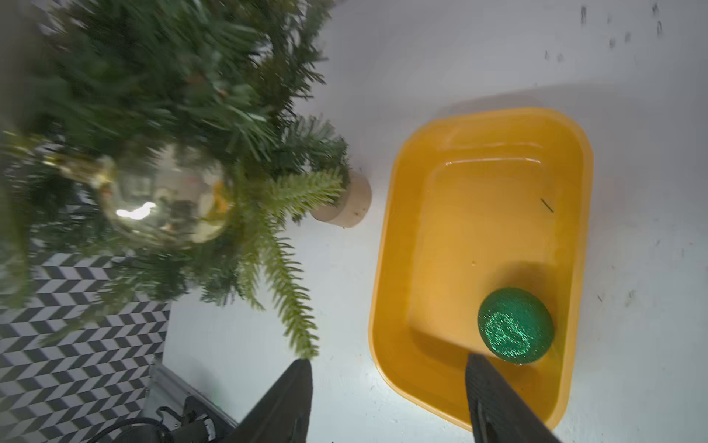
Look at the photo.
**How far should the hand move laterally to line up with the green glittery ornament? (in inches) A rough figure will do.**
right: 5

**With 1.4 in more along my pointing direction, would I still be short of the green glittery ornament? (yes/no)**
Yes.

